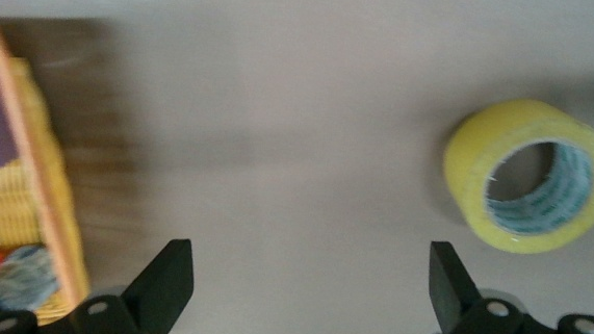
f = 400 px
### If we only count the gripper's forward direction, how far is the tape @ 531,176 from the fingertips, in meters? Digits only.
0.167

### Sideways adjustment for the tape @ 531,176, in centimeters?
17.1 right

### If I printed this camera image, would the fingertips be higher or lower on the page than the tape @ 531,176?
lower

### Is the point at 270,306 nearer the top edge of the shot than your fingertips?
no

